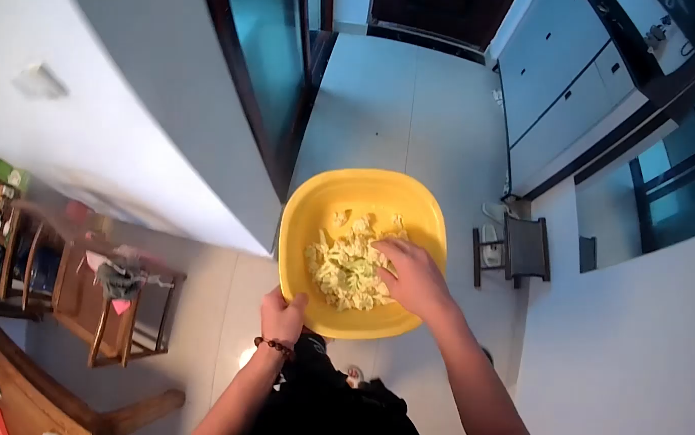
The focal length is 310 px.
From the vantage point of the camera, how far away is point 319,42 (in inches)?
76.17

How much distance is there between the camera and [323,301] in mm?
553

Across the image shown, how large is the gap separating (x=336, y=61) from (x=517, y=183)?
4.656ft

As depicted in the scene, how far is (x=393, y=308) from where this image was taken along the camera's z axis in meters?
0.55

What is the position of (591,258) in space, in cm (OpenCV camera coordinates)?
(124.6, 19.8, 121.7)

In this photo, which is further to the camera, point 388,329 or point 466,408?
point 388,329

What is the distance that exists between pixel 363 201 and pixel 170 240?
5.154 ft

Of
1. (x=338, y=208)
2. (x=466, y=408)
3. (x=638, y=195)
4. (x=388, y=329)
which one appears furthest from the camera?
(x=638, y=195)

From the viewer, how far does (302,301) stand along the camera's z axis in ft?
1.52

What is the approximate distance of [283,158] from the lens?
64.17 inches

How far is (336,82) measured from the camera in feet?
6.23

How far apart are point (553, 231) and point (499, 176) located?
52.7cm

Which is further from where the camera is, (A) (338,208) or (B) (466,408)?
(A) (338,208)

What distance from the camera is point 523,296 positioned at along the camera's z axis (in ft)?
4.72

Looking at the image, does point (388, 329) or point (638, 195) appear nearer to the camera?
point (388, 329)

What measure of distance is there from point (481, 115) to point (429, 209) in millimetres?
1644

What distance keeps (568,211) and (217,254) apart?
6.022ft

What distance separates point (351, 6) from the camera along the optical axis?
1.81m

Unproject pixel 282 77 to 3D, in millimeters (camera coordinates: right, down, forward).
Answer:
(-319, -694, 1405)

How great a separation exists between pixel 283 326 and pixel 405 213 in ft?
1.03

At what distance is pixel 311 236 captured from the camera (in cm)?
56.7

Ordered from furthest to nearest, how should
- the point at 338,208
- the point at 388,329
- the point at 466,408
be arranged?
the point at 338,208, the point at 388,329, the point at 466,408

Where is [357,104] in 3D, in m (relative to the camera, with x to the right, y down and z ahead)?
(0.060, -0.706, 1.858)
